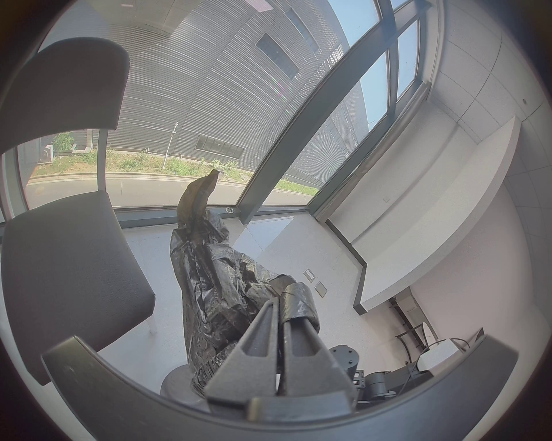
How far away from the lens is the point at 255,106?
0.68 meters

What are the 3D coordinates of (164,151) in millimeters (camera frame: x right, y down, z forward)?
(-528, -330, 561)

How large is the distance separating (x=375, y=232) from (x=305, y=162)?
172.9cm

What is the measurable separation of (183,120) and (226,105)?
214 mm

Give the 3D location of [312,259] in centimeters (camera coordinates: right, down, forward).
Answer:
(37.7, 40.7, 150.3)

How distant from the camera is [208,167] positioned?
2.654 feet

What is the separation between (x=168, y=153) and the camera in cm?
58.0

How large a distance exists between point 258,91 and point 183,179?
631 mm

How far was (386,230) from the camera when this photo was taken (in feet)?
6.80

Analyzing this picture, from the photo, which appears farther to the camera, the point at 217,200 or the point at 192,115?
the point at 217,200

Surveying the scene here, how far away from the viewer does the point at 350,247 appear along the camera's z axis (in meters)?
2.42

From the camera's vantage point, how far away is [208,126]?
613 millimetres

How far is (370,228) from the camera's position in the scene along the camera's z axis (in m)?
2.22

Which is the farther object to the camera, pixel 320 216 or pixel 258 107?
pixel 320 216

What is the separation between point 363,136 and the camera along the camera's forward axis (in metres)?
1.75

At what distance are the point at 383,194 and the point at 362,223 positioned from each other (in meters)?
0.60

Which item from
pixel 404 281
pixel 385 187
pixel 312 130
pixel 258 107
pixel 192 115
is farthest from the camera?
pixel 385 187

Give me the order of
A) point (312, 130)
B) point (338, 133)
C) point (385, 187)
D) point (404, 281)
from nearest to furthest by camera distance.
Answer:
point (312, 130)
point (404, 281)
point (338, 133)
point (385, 187)

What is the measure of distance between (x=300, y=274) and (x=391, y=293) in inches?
36.25

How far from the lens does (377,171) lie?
80.50 inches

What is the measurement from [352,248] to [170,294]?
2608mm

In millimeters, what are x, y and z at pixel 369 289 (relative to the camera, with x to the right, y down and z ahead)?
(1026, 756, 1375)

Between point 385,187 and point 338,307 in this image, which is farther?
point 385,187
